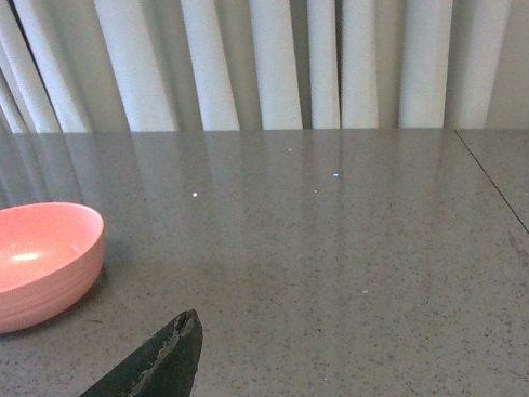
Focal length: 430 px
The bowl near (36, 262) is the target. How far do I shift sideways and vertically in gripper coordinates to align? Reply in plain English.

It's 26.8 centimetres left and 15.2 centimetres down.

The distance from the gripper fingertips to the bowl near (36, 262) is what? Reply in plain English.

Estimated at 38.7 centimetres.

